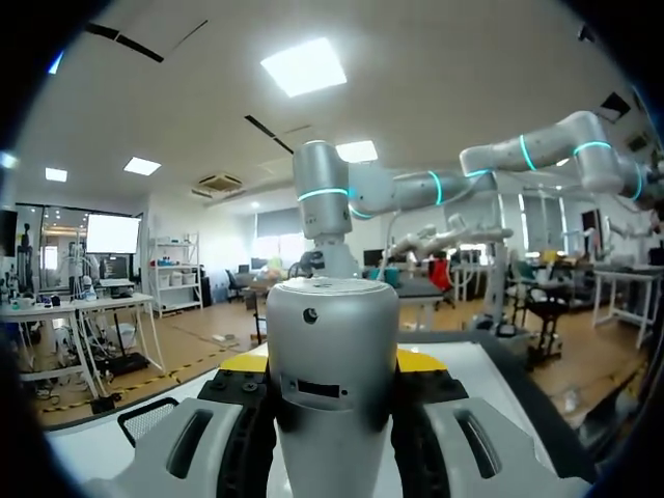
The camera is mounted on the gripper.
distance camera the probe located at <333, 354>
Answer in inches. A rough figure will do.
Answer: approximately 3 in
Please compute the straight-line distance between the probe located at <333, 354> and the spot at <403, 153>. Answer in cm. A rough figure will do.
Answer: approximately 361 cm
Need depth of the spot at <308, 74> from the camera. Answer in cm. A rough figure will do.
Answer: approximately 139 cm
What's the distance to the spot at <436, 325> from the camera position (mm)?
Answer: approximately 2697 mm
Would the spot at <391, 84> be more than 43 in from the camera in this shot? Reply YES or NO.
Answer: YES
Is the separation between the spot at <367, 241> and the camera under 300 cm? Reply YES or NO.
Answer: NO
